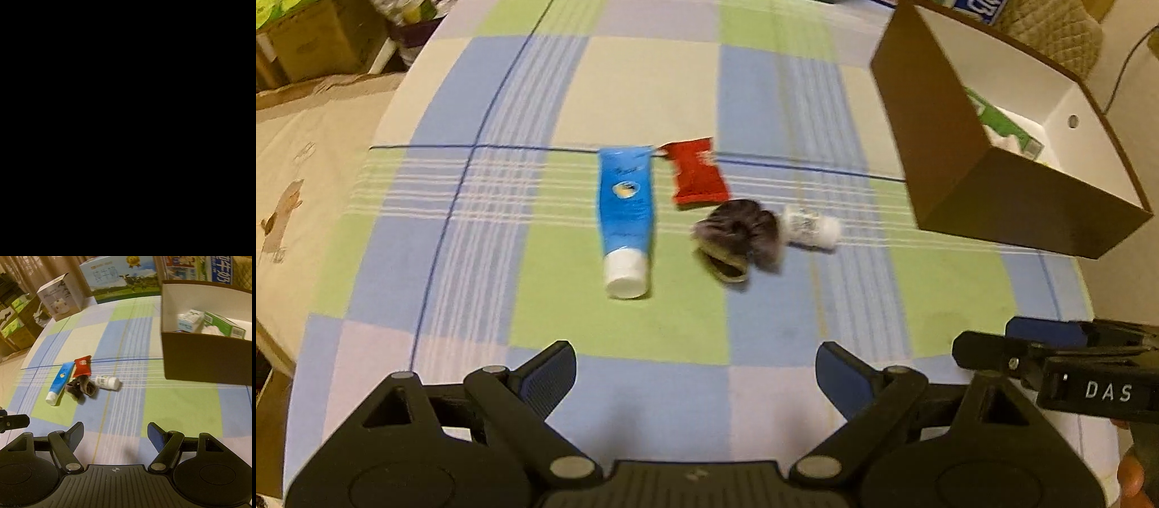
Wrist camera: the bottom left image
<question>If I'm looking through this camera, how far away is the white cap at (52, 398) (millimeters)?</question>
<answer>The depth is 303 mm.</answer>
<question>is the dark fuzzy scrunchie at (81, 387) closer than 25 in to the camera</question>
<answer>yes</answer>
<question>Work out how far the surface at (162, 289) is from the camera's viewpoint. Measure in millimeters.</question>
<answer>Maybe 290 mm.</answer>
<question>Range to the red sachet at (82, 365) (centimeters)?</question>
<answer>34.6 cm.</answer>
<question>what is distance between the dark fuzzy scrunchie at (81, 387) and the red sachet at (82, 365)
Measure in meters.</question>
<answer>approx 0.080 m</answer>
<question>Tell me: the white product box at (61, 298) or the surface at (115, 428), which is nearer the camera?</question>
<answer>The surface at (115, 428), by the look of it.</answer>
